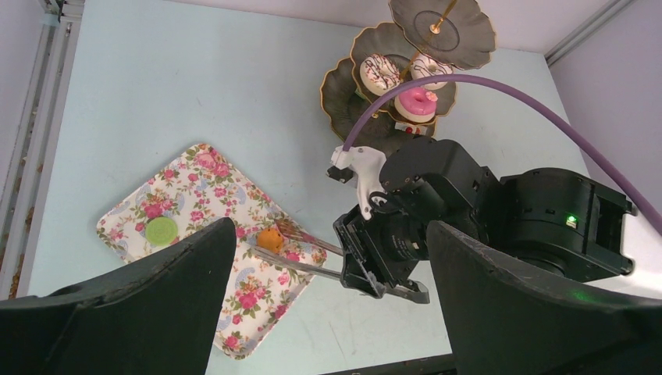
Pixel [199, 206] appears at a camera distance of 54.1 centimetres.
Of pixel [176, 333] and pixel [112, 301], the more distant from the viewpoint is pixel [176, 333].
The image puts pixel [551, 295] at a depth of 6.8 centimetres.
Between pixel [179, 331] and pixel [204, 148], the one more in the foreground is pixel [179, 331].
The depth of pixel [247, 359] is 48.8 centimetres.
